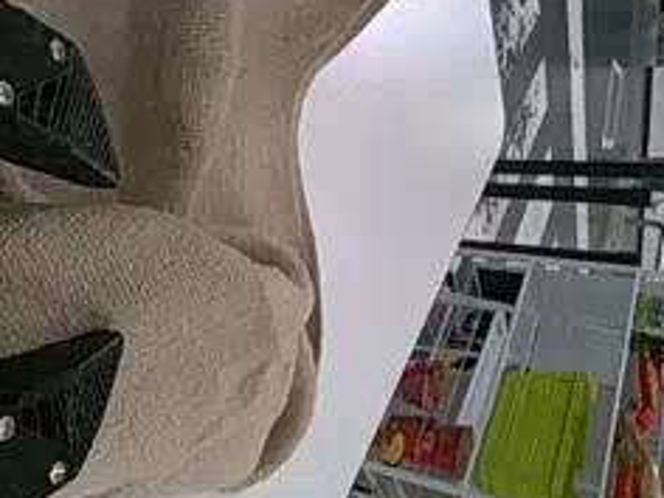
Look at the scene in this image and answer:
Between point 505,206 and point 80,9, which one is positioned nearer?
point 80,9

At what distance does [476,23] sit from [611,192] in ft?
5.801

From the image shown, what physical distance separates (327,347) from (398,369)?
13.2cm

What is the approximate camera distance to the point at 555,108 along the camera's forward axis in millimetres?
4809

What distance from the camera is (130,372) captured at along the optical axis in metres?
0.189

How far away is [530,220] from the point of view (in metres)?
4.438

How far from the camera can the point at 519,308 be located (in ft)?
6.427

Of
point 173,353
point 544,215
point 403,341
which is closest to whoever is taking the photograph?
point 173,353

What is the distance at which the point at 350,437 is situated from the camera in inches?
18.71

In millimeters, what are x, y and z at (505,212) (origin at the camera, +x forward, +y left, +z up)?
(3805, -1078, 227)

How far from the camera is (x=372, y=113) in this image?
1.499 feet

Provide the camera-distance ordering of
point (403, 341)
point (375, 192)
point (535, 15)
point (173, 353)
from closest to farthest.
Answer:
point (173, 353)
point (375, 192)
point (403, 341)
point (535, 15)

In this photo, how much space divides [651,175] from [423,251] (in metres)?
1.546

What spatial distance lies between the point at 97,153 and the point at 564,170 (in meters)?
1.930

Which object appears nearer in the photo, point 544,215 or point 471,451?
point 471,451

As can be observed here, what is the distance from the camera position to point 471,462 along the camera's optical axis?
1401 millimetres

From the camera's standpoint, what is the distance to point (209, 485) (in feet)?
0.931

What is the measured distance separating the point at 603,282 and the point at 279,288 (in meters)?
2.249

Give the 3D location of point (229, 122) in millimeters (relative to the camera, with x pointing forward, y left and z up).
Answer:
(293, 49, 60)

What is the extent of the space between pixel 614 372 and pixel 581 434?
0.603 metres

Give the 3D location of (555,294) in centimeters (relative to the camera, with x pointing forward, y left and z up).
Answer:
(223.5, -82.2, -16.6)

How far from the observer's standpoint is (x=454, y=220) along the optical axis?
63.1 cm

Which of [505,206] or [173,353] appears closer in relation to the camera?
[173,353]
